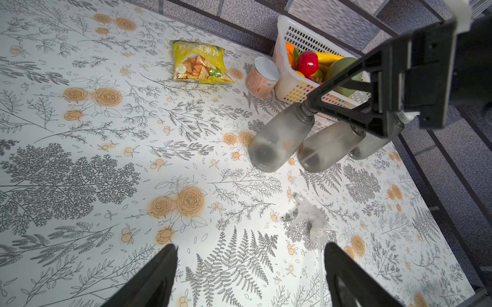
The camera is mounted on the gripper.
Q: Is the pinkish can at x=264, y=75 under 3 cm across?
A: Nope
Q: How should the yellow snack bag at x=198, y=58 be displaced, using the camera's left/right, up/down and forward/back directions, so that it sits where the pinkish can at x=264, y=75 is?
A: Right: 14.2 cm, down: 1.3 cm, forward: 4.8 cm
